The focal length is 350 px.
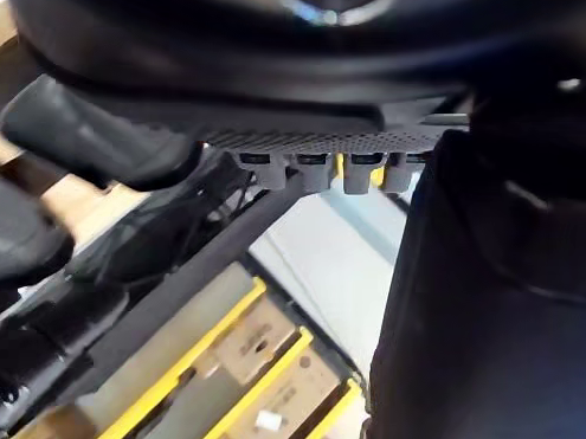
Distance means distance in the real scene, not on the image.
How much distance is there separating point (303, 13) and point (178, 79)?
0.88 inches

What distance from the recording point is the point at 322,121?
2.44 inches

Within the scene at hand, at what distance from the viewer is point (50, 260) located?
49.7 cm

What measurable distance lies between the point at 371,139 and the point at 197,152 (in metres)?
0.487

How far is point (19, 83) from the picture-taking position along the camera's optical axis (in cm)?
28.4

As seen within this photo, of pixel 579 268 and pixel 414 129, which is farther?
pixel 414 129

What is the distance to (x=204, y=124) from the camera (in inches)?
2.79

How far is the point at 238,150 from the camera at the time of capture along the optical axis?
0.319ft

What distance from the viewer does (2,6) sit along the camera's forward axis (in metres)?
0.249

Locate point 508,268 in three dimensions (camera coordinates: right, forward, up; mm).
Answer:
(28, 43, -6)

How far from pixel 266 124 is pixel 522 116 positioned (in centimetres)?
4.3

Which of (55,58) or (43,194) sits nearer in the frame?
(55,58)

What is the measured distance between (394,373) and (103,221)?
0.599 meters

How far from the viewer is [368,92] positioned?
0.168 feet

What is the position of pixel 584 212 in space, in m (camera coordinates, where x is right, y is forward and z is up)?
(0.036, 0.040, 0.001)

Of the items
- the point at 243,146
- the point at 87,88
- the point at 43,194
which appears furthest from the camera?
the point at 43,194

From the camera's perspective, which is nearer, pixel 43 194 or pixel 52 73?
pixel 52 73

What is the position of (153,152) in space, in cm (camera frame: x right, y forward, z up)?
(-18.1, 48.9, 8.9)

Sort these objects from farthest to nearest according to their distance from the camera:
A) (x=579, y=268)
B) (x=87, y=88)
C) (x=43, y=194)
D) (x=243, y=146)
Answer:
(x=43, y=194) > (x=243, y=146) > (x=87, y=88) > (x=579, y=268)

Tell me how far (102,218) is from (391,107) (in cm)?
59.5

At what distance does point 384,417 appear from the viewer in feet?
0.216

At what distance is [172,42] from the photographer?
0.051m

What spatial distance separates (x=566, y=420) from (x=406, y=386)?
2.3cm
